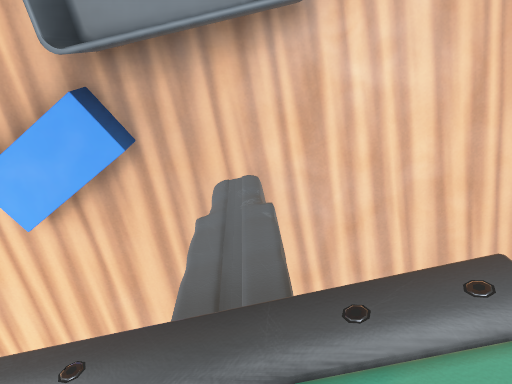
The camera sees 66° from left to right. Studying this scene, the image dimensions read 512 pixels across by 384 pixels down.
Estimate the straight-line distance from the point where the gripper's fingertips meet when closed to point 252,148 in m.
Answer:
0.08

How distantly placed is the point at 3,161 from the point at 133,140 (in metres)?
0.07

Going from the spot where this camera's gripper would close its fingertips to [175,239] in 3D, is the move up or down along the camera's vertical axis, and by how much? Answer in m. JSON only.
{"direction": "down", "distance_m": 0.030}

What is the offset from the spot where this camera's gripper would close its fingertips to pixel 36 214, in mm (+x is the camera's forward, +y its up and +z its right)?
(60, -10, -130)

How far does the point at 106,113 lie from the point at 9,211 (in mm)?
86

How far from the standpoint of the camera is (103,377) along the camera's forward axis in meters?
0.07

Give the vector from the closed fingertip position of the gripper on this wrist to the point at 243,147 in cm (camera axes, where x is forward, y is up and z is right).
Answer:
(7.6, 3.4, -0.2)

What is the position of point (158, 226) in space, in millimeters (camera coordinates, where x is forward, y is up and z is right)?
(280, -25, -69)

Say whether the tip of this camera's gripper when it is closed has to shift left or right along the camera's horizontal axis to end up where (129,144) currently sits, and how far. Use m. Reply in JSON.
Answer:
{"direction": "left", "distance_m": 0.071}

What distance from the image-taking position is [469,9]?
0.23m

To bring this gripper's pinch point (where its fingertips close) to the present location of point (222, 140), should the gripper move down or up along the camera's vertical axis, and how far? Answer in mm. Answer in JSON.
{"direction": "up", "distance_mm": 38}

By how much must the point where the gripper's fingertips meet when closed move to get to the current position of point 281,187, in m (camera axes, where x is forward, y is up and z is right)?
(0.087, 0.007, 0.024)

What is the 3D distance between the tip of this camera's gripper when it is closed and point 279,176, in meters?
0.09

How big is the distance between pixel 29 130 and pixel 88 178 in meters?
0.04

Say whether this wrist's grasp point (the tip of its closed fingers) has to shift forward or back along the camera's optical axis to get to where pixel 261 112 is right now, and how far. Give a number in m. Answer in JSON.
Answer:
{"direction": "forward", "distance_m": 0.067}

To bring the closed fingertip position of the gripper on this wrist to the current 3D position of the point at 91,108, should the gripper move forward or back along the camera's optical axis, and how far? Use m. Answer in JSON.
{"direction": "forward", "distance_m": 0.045}

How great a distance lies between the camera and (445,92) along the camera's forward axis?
0.827ft

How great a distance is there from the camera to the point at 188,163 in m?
0.26

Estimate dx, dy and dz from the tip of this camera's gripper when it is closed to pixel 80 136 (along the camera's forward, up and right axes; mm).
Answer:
(43, 37, -95)

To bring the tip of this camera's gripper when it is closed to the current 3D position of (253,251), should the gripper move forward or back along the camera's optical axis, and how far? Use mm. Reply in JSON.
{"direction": "back", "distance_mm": 71}
